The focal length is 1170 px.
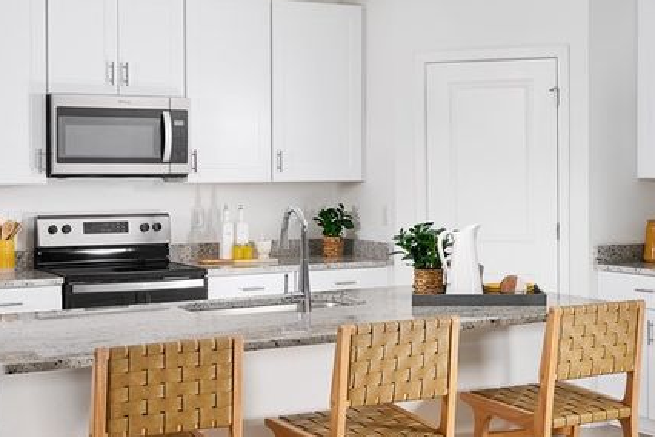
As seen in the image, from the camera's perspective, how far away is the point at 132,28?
20.1ft

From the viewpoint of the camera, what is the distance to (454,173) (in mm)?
6358

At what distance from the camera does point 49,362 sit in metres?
3.21

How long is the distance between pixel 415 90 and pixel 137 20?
1.52 metres

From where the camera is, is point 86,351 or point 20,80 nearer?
point 86,351

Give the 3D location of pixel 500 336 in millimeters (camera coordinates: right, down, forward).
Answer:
(634, 431, 4239)

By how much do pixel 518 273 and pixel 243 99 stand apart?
1.77 m

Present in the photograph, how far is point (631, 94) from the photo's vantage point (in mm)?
6232

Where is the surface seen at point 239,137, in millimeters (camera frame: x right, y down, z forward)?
(-480, -438, 6459)

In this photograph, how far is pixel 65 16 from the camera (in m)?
5.96

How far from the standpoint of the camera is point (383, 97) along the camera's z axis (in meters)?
6.60

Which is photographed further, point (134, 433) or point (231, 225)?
point (231, 225)

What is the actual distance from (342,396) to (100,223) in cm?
328

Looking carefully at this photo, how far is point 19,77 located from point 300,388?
2.77 metres

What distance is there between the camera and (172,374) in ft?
9.88

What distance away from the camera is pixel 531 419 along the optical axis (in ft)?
12.2

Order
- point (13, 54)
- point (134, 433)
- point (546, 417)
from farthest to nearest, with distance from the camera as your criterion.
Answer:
point (13, 54) → point (546, 417) → point (134, 433)

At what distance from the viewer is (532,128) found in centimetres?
620

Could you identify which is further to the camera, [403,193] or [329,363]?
[403,193]

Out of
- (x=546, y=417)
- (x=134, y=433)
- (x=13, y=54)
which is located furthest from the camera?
(x=13, y=54)

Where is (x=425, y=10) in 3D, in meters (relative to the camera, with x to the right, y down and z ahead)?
(0.53, -1.13, 6.40)

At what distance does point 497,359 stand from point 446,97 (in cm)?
242

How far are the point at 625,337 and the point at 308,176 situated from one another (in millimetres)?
3153
